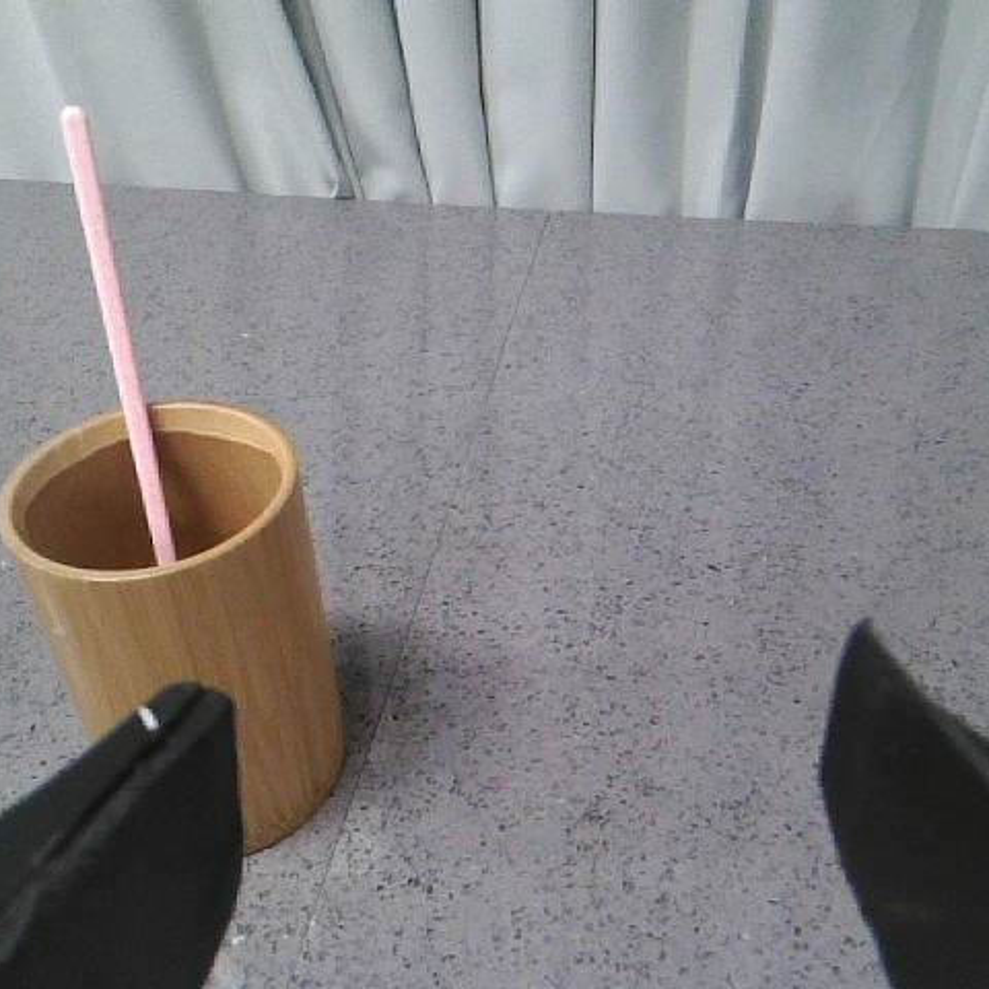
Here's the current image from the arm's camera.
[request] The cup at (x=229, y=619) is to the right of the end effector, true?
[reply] No
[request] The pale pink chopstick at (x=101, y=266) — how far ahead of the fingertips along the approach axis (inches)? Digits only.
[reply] 7.9
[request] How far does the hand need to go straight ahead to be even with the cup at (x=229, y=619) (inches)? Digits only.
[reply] 5.9
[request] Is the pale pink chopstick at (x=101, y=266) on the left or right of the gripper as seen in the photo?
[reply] left
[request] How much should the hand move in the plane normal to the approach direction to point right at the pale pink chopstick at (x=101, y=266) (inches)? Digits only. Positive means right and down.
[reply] (-4.8, -0.9)
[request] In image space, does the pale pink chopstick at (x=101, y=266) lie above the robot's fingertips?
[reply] Yes
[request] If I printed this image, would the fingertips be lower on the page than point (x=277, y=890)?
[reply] No
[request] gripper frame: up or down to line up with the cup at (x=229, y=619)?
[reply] down
